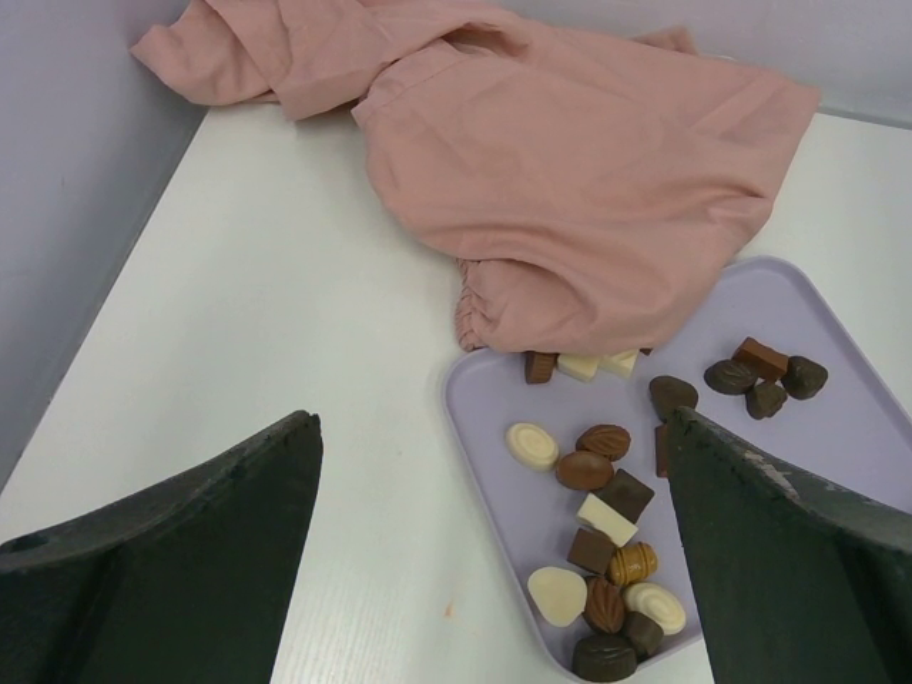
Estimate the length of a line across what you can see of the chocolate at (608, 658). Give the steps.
Physical size ≈ 3.5 cm
Opposite edges: (573, 658), (636, 658)
Apparent size = 636 - 573 = 63 px
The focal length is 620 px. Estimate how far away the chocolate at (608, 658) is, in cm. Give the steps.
Depth = focal length × physical size / apparent size = 620 × 3.5 / 63 = 34.4 cm
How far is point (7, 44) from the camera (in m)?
0.369
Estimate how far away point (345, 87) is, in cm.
48.7
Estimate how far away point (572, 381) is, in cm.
43.5
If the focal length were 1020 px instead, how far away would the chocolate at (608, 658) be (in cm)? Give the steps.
Depth = focal length × physical size / apparent size = 1020 × 3.5 / 63 = 56.7 cm
